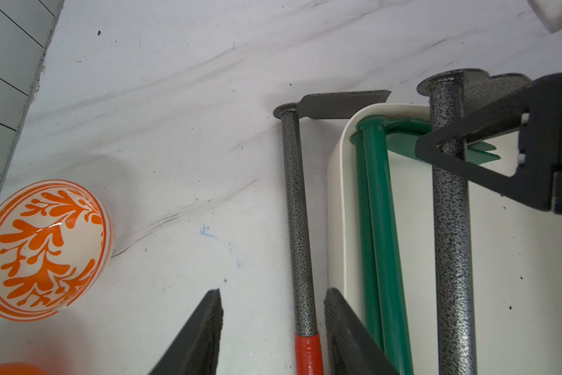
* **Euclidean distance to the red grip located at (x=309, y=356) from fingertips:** 0.187 m
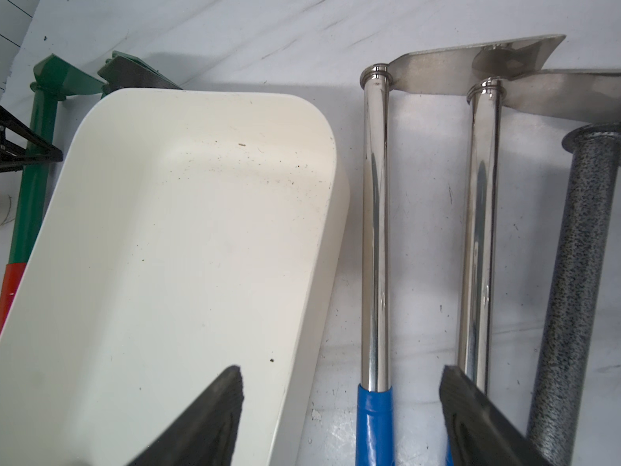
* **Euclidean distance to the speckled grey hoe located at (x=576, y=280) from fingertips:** 0.156 m
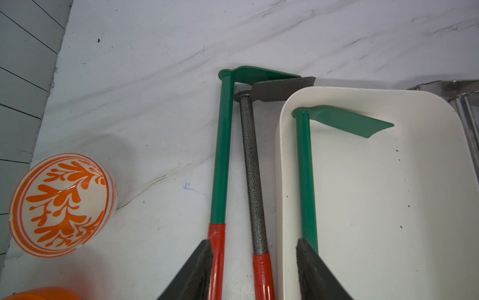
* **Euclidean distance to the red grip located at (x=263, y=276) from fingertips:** 0.176 m
